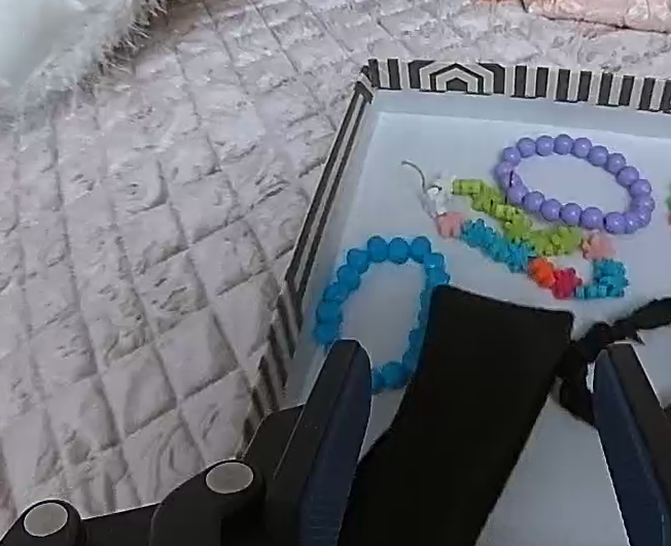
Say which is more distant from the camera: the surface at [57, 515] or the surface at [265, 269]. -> The surface at [265, 269]
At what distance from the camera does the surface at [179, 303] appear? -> 28.6 cm
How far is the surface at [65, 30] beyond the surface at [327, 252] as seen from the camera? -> 7.2 cm
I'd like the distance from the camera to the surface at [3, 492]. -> 24.3 cm
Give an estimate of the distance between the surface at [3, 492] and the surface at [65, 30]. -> 25.3 cm
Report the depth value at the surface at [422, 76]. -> 29.2 cm
